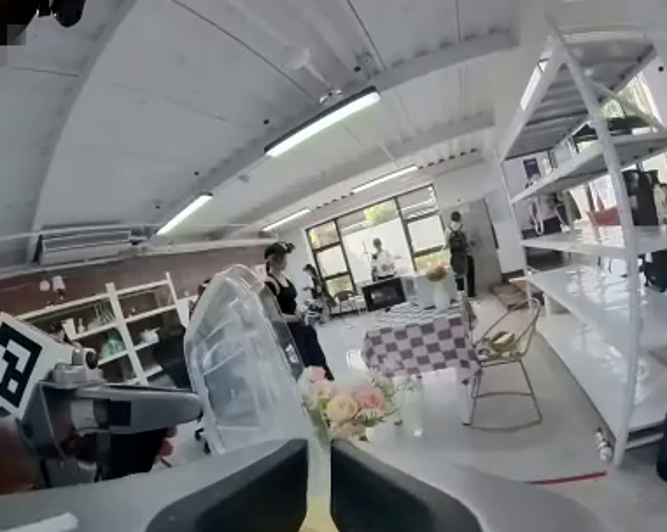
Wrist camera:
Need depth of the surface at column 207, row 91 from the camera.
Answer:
roughly 1.87 metres
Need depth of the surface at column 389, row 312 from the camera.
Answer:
roughly 2.10 metres
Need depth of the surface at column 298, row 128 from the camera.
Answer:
roughly 2.32 metres
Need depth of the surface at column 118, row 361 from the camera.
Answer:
roughly 2.91 metres
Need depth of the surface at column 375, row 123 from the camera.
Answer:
roughly 3.27 metres
